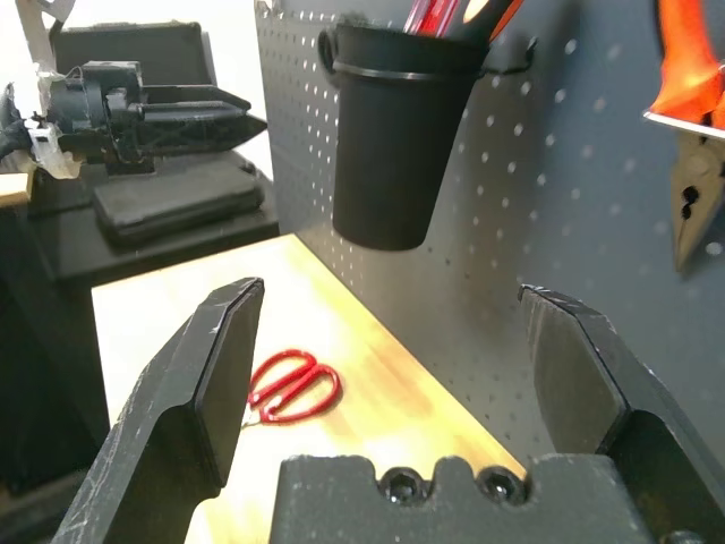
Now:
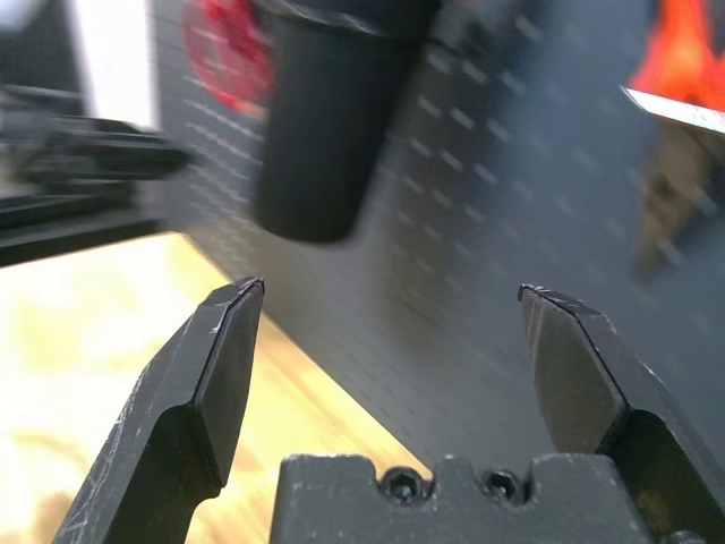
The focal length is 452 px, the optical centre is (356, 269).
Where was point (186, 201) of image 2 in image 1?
[299, 207]
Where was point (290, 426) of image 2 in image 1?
[382, 404]
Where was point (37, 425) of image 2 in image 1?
hidden
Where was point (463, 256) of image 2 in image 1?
[527, 254]
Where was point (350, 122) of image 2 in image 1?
[407, 150]
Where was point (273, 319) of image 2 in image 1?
[372, 311]
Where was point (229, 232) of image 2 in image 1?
[333, 235]
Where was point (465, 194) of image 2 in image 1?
[525, 198]
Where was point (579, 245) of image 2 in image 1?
[627, 243]
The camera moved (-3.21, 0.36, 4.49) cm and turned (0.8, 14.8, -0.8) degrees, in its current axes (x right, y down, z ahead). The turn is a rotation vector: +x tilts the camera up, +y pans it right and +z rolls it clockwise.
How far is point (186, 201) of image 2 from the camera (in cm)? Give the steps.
Match in image 1: (299, 207)
Lens distortion: small
With the camera's turn undone = (299, 207) rotated by (-0.8, -14.8, 0.8) degrees = (175, 208)
Parallax in x = 175 - 186 = -11 px
Pixels from centre = 175 - 356 = -181 px
Depth = (focal length * move right - pixels from centre * move ahead) / parallax = (452 * (-3.21) - (-181) * 4.49) / (-11) = (-1450.92 - (-812.69)) / (-11) = -638.23 / (-11) = 58.0 cm
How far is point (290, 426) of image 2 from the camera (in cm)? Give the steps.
Match in image 1: (382, 404)
Lens distortion: small
With the camera's turn undone = (382, 404) rotated by (-0.8, -14.8, 0.8) degrees = (262, 413)
Parallax in x = 262 - 290 = -28 px
Pixels from centre = 262 - 356 = -94 px
Depth = (focal length * move right - pixels from centre * move ahead) / parallax = (452 * (-3.21) - (-94) * 4.49) / (-28) = (-1450.92 - (-422.06)) / (-28) = -1028.86 / (-28) = 36.7 cm
